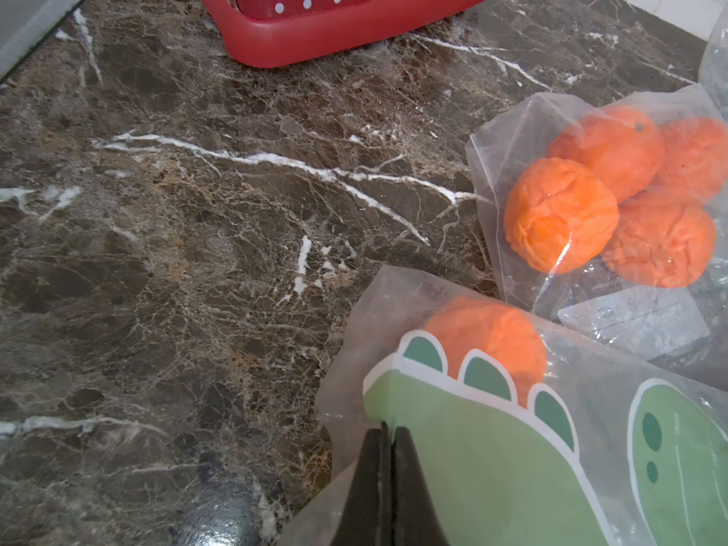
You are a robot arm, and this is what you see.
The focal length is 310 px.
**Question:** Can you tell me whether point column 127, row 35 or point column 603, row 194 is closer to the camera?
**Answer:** Point column 603, row 194 is the nearer one.

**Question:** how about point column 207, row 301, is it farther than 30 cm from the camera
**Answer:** No.

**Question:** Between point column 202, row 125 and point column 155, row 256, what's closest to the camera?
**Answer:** It's point column 155, row 256.

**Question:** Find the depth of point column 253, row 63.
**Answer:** That's 23.4 cm.

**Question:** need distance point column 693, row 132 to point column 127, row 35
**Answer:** Somewhere around 43.0 cm.

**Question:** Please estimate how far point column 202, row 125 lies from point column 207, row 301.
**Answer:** Around 12.5 cm.

